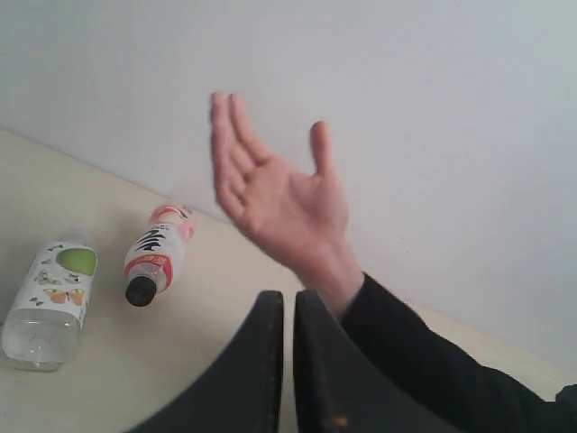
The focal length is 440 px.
- Which is further off, the sleeve or the black cap?
- the black cap
- Work out how far the black cap seen at (141, 290) is from the sleeve seen at (493, 408). [inches]
- 13.8 inches
- the black cap how wide
[inches]
- 1.2 inches
